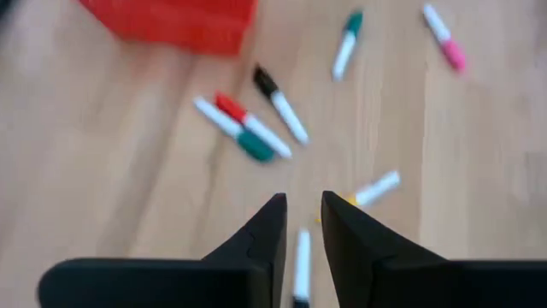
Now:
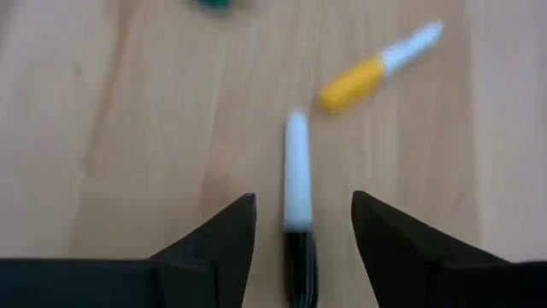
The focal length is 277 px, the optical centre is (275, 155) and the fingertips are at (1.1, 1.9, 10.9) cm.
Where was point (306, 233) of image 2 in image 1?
[305, 303]
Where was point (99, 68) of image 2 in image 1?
[200, 201]
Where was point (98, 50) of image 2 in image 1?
[200, 189]
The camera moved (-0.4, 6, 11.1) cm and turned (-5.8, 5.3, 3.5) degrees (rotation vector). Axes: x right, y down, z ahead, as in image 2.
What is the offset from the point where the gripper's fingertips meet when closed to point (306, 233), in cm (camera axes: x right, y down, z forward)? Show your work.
Same point in image 1: (305, 303)
Lens distortion: small
Without the rotation = (305, 303) rotated by (5.8, -5.3, -3.5) degrees = (286, 267)
Disparity in y = 267 - 233 = 34 px
Pixels from centre = 267 - 155 = 112 px
Depth = (focal length * move down - pixels from centre * move ahead) / disparity = (277 * 6 - 112 * 11.1) / 34 = (1662 - 1243.2) / 34 = 418.8 / 34 = 12.3 cm
Right of the camera = (x - centre x) * depth / focal length = (306 - 275) * 12.3 / 277 = 1.4 cm
Down from the camera = (y - centre y) * depth / focal length = (233 - 155) * 12.3 / 277 = 3.5 cm
Offset = (right, down, depth) - fingertips = (1.4, 3.5, 12.3) - (1.1, 1.9, 10.9) = (0.3, 1.6, 1.4) cm
Between the fingers? no
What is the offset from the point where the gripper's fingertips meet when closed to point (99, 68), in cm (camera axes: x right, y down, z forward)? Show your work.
Same point in image 1: (200, 201)
Lens distortion: small
Without the rotation = (200, 201) rotated by (5.8, -5.3, -3.5) degrees = (175, 179)
Disparity in y = 179 - 68 = 111 px
Pixels from centre = 179 - 155 = 24 px
Depth = (focal length * move down - pixels from centre * move ahead) / disparity = (277 * 6 - 24 * 11.1) / 111 = (1662 - 266.4) / 111 = 1395.6 / 111 = 12.6 cm
Right of the camera = (x - centre x) * depth / focal length = (99 - 275) * 12.6 / 277 = -8.0 cm
Down from the camera = (y - centre y) * depth / focal length = (68 - 155) * 12.6 / 277 = -4.0 cm
Offset = (right, down, depth) - fingertips = (-8.0, -4.0, 12.6) - (1.1, 1.9, 10.9) = (-9.1, -5.9, 1.7) cm
Between the fingers? no
